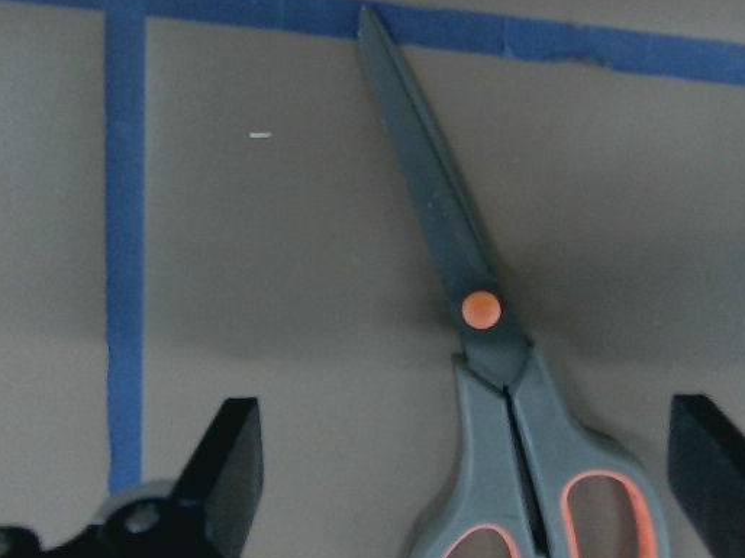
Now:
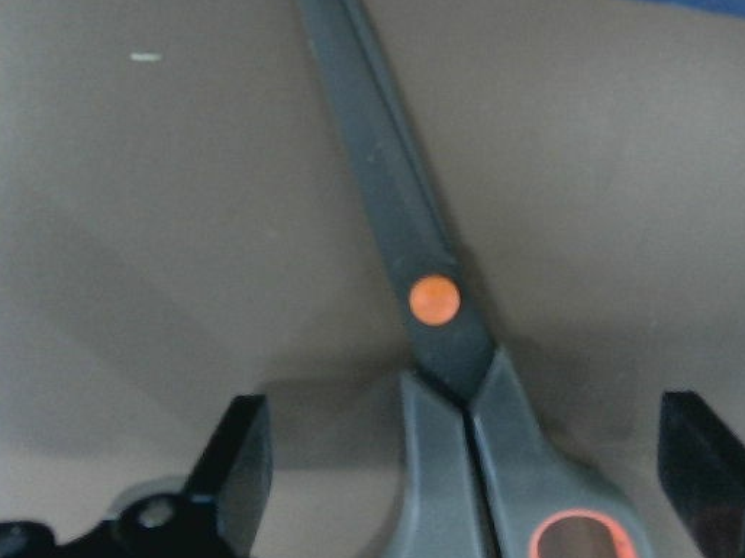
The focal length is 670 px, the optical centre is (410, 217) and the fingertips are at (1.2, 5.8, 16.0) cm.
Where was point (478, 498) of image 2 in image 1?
[519, 462]
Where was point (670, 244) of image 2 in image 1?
[667, 260]
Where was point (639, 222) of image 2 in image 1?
[642, 244]
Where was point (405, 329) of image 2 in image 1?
[458, 330]
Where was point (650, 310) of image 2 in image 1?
[653, 312]
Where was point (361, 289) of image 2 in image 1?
[422, 293]
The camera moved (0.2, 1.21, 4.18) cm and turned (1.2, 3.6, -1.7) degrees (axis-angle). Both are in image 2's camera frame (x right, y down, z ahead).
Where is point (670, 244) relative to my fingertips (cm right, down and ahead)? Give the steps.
Match in image 1: (667, 260)
Lens distortion: small
Without the rotation = (667, 260) rotated by (-1.2, -3.6, 1.7) degrees = (619, 280)
Shift in x = 619 - 670 = -51 px
Pixels from centre = 619 - 410 = 209 px
Depth = (focal length × move right - pixels from centre × move ahead) / shift = (670 × 0.2 - 209 × 4.18) / (-51) = (134 - 873.62) / (-51) = -739.62 / (-51) = 14.5 cm
Right of the camera = (x - centre x) × depth / focal length = (670 - 410) × 14.5 / 670 = 5.6 cm
Down from the camera = (y - centre y) × depth / focal length = (244 - 217) × 14.5 / 670 = 0.6 cm
Offset = (right, down, depth) - fingertips = (5.6, 0.6, 14.5) - (1.2, 5.8, 16.0) = (4.4, -5.2, -1.5) cm
Between the fingers? no
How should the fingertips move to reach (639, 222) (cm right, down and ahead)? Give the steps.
Match in image 1: (642, 244)
Lens distortion: small
Without the rotation = (642, 244) rotated by (-1.2, -3.6, 1.7) degrees = (595, 264)
Shift in x = 595 - 639 = -44 px
Pixels from centre = 595 - 410 = 185 px
Depth = (focal length × move right - pixels from centre × move ahead) / shift = (670 × 0.2 - 185 × 4.18) / (-44) = (134 - 773.3) / (-44) = -639.3 / (-44) = 14.5 cm
Right of the camera = (x - centre x) × depth / focal length = (639 - 410) × 14.5 / 670 = 5.0 cm
Down from the camera = (y - centre y) × depth / focal length = (222 - 217) × 14.5 / 670 = 0.1 cm
Offset = (right, down, depth) - fingertips = (5.0, 0.1, 14.5) - (1.2, 5.8, 16.0) = (3.8, -5.7, -1.5) cm
Between the fingers? no
